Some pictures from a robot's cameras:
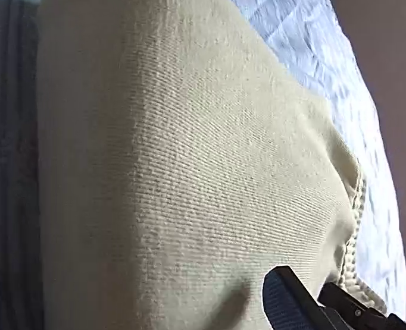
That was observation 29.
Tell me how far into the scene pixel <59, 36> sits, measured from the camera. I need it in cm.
9.9 centimeters
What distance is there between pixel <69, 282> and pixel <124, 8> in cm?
7.7 centimeters
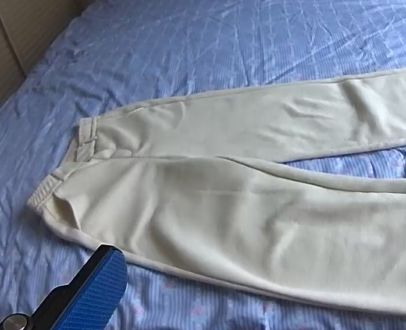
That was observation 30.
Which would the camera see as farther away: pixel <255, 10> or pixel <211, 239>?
pixel <255, 10>
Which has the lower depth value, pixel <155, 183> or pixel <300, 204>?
pixel <300, 204>
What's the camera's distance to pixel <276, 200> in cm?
55.8 centimeters
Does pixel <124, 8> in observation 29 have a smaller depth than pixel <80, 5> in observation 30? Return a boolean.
true
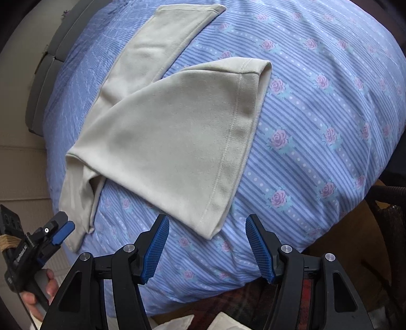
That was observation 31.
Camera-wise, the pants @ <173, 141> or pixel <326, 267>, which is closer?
pixel <326, 267>
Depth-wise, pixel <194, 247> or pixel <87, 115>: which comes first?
pixel <194, 247>
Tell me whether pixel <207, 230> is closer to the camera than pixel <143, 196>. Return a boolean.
true
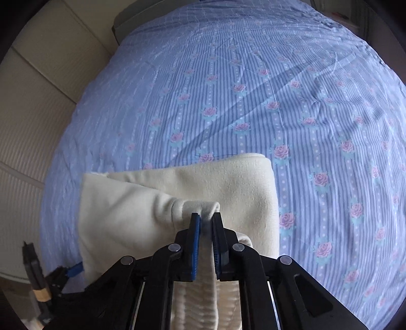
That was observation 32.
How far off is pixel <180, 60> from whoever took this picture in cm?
32.7 centimeters
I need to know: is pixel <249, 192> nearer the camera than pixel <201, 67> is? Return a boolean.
true
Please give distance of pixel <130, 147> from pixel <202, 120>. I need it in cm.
14.3 centimeters
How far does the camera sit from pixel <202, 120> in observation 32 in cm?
22.9 centimeters
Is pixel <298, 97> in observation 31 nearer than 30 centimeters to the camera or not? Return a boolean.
true
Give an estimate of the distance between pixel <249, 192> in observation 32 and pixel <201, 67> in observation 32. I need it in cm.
28.4 centimeters
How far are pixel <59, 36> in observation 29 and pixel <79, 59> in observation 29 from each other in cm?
1.3 centimeters
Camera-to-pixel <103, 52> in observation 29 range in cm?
9.4 centimeters
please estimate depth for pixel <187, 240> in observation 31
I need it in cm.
21.2 centimeters
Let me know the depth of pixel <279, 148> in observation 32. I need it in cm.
17.5 centimeters
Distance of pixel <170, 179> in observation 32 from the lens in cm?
17.5 centimeters
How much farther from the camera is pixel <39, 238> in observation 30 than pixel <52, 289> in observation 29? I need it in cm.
55.9 centimeters
